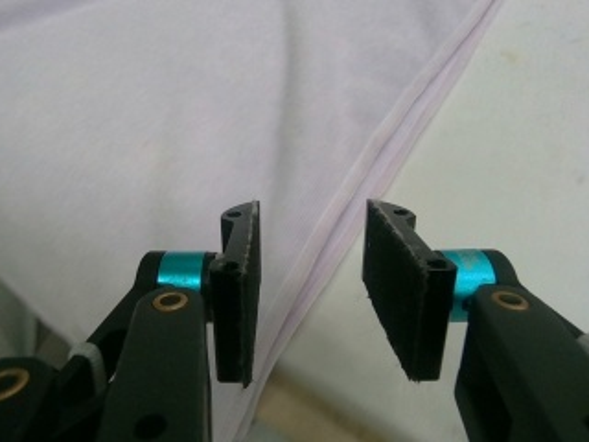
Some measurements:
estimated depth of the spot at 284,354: 13.5 centimetres
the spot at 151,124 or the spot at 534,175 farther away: the spot at 151,124
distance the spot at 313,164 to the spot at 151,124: 9.0 centimetres
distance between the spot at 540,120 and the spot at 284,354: 15.5 centimetres
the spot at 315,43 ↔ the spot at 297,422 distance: 20.1 centimetres
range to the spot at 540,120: 18.7 centimetres
